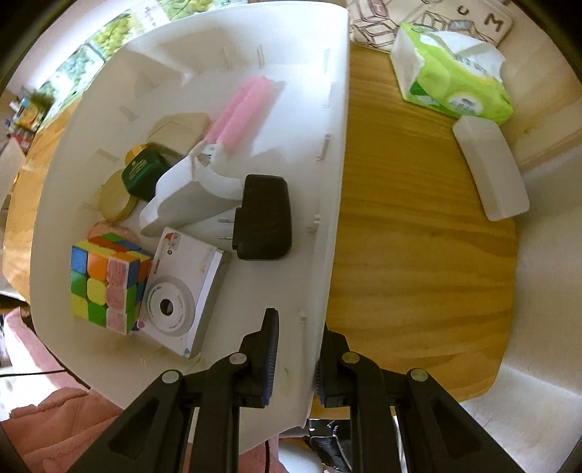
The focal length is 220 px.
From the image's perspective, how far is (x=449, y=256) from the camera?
1.000 ft

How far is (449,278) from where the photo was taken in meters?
0.302

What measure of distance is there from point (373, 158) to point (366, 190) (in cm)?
6.1

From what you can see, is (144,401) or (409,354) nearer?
(144,401)

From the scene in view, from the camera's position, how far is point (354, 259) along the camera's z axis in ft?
1.020

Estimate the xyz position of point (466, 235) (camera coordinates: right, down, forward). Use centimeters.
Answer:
(30.4, -3.5, 30.5)

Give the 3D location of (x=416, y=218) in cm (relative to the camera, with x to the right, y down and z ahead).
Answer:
(19.4, -5.8, 31.1)

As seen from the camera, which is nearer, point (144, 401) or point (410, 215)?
point (144, 401)

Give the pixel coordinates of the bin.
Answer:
(334, 152)

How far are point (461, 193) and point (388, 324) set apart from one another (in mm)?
270

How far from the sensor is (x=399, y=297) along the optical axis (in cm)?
30.4

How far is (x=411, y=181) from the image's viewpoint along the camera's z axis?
316 mm

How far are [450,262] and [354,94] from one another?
0.347 meters

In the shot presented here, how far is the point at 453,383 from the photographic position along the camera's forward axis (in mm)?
289

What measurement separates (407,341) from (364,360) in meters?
0.283

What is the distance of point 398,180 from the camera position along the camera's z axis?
317mm

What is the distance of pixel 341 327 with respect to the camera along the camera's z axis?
304mm
